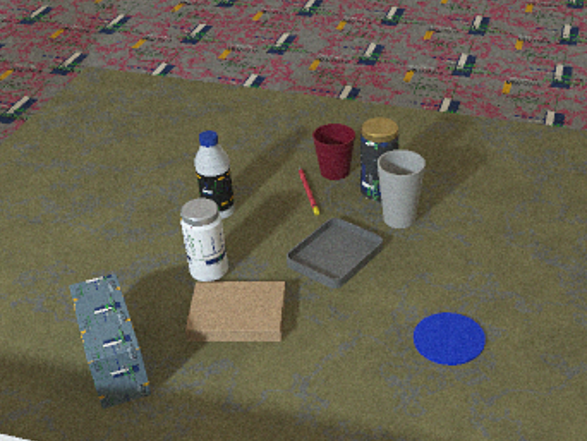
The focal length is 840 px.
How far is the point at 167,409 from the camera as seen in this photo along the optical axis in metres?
1.122

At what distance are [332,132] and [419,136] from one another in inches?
7.90

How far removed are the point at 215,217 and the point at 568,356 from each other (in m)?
0.553

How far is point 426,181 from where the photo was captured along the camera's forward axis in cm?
151.8

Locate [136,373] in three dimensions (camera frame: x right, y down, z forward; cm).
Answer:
(-20.6, 20.1, 111.2)

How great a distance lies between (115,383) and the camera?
1.110 metres

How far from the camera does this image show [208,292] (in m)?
1.270

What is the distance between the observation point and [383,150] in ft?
4.613

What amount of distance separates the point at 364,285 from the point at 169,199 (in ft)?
1.364

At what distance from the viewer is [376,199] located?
146.7 centimetres

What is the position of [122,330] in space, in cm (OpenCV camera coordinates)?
(-22.3, 14.5, 111.6)

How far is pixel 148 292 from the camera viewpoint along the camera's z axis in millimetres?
1315

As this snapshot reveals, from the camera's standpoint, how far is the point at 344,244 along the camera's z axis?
4.522 feet

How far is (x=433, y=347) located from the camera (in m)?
1.176

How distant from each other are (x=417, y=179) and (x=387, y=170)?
7.2 cm

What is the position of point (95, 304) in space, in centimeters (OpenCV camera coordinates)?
(-26.8, 11.5, 116.1)
